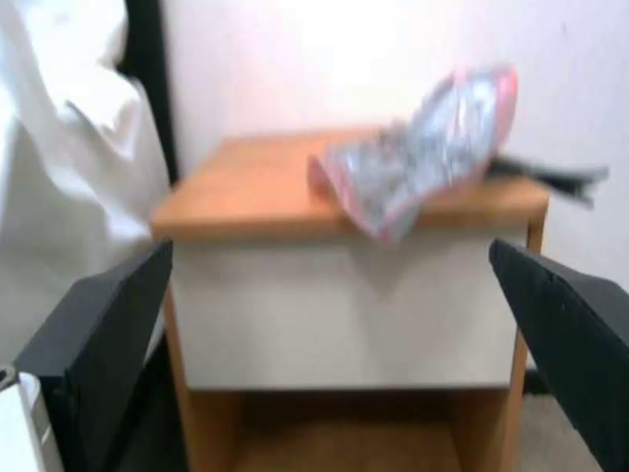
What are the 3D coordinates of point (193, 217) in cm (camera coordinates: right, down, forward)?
(-11.7, -1.4, 36.6)

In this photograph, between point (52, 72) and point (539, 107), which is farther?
point (539, 107)

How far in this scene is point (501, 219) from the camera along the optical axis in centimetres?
34.1

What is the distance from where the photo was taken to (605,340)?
0.08 metres

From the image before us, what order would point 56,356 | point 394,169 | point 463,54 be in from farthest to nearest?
point 463,54
point 394,169
point 56,356

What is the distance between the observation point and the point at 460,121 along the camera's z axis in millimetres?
376

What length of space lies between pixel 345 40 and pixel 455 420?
1.646ft

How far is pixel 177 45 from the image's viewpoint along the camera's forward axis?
0.65 metres

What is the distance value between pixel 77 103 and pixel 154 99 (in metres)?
0.24

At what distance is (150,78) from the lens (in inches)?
24.38

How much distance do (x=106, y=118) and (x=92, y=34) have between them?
120 millimetres

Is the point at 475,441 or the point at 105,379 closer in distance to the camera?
the point at 105,379

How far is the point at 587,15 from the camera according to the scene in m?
0.62

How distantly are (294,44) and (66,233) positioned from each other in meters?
0.50

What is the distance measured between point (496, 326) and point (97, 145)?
45.2 centimetres

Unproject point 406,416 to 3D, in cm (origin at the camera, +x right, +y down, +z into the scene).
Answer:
(16.5, 24.3, 69.3)

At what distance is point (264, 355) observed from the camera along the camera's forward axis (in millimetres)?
417

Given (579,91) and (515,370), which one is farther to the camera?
(579,91)

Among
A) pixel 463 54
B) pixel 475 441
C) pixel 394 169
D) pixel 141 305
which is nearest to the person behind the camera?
pixel 141 305

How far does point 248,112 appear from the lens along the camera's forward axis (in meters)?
0.68

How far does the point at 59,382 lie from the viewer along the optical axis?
0.07 m

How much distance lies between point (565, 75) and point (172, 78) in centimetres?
66.2

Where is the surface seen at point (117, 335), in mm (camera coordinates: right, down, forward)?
(-47, 18, 89)
